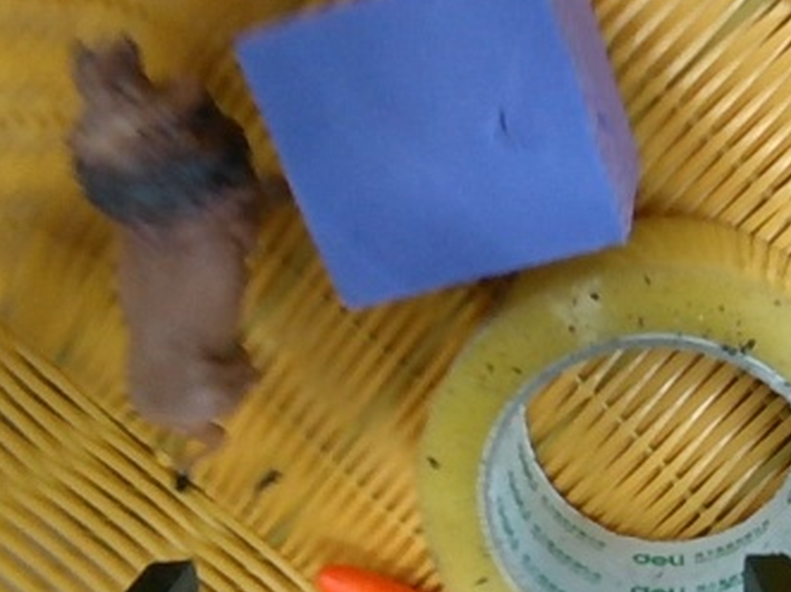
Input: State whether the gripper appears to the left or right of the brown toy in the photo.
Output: Right
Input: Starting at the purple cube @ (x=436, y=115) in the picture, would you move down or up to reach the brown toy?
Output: Down
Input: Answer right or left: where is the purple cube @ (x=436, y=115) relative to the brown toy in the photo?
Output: Right
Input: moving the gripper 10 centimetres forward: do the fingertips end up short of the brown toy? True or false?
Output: False
